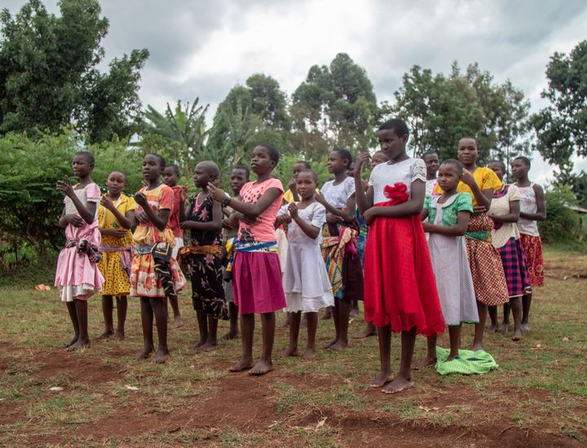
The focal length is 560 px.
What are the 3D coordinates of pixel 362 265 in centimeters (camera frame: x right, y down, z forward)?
(74, 44, 604)

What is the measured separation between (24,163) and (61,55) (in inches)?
523

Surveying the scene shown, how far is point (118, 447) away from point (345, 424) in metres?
1.33

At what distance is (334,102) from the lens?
53406mm

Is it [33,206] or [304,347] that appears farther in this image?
[33,206]

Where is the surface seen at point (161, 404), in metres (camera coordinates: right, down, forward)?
(-0.93, 1.26, 3.93)

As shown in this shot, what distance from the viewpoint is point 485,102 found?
115 ft

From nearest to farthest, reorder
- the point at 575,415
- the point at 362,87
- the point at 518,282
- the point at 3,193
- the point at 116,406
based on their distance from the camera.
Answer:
the point at 575,415 < the point at 116,406 < the point at 518,282 < the point at 3,193 < the point at 362,87

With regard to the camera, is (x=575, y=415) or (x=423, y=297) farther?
(x=423, y=297)

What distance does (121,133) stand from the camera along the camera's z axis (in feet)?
75.0

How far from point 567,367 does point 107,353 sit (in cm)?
414

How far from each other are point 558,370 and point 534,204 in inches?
107

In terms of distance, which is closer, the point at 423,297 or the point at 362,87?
the point at 423,297

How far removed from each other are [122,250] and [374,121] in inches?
1093

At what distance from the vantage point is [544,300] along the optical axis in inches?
348

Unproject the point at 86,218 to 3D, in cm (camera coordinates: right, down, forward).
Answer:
(-202, -5, 549)

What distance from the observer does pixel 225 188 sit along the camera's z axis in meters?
16.5

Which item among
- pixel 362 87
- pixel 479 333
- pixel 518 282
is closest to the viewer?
pixel 479 333

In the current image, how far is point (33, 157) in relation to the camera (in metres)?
9.64

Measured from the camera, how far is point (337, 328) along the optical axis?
5637mm

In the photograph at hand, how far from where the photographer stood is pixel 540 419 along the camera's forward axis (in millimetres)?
3287

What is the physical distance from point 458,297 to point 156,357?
2.74 meters

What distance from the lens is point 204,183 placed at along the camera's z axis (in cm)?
521
